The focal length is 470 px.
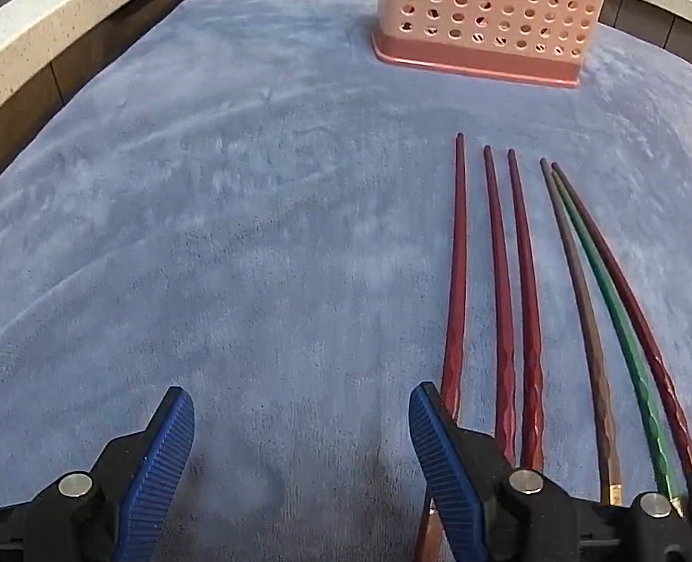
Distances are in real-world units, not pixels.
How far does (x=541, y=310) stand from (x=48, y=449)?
0.741 feet

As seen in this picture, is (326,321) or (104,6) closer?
(326,321)

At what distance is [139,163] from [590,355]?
0.857 feet

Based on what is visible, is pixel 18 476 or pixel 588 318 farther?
pixel 588 318

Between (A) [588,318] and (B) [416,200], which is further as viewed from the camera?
(B) [416,200]

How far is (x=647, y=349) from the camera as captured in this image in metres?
0.199

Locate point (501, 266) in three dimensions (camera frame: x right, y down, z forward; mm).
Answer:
(76, -7, 219)

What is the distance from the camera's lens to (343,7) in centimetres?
41.1

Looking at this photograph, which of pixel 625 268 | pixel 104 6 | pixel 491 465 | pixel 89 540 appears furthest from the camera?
pixel 104 6

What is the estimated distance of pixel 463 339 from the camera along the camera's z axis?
0.197 metres

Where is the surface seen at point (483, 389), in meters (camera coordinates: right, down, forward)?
(0.058, 0.045, 0.184)

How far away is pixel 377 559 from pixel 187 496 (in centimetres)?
7.1

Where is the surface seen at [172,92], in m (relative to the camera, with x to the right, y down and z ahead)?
(-0.121, -0.134, 0.295)

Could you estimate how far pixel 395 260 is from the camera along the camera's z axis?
218mm

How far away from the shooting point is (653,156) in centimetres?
30.3

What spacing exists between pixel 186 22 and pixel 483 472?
44.5 cm

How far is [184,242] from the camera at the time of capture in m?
0.214

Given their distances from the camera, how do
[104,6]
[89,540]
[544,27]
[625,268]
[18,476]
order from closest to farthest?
[89,540] < [18,476] < [625,268] < [544,27] < [104,6]

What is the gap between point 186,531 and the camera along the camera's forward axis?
140 mm

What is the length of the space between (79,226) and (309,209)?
0.124 meters

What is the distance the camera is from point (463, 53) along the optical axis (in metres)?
0.328

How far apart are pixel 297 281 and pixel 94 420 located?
0.107 meters

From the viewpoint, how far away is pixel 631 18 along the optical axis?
0.631 metres
